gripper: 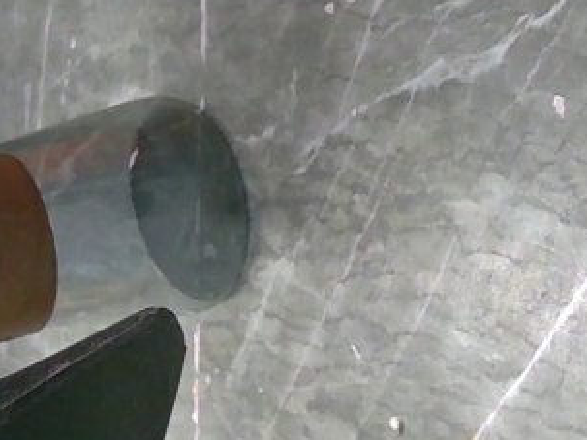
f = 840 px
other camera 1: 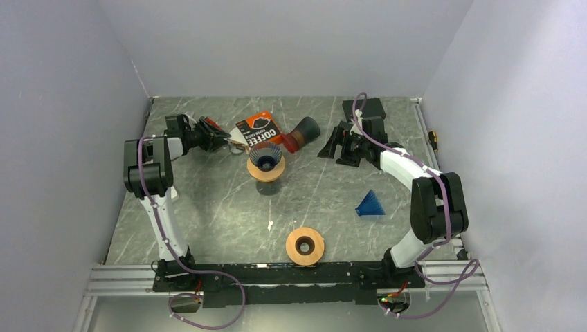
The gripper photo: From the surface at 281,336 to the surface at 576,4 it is 178 mm.
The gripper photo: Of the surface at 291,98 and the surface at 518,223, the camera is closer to the surface at 518,223.
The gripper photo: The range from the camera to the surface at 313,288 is 316 mm.
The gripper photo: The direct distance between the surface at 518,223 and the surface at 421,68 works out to 57 mm.
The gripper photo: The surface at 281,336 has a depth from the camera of 336 mm.
